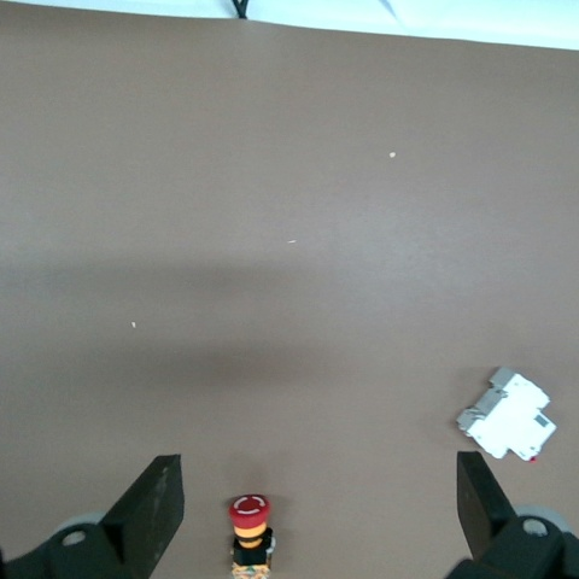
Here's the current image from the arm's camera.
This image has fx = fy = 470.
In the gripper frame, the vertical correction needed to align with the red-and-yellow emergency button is 18.3 centimetres down.
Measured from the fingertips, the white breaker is 32.6 centimetres away.
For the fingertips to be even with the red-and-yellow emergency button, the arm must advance 24.1 centimetres.
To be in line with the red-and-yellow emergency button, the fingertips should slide 7.8 centimetres to the left.
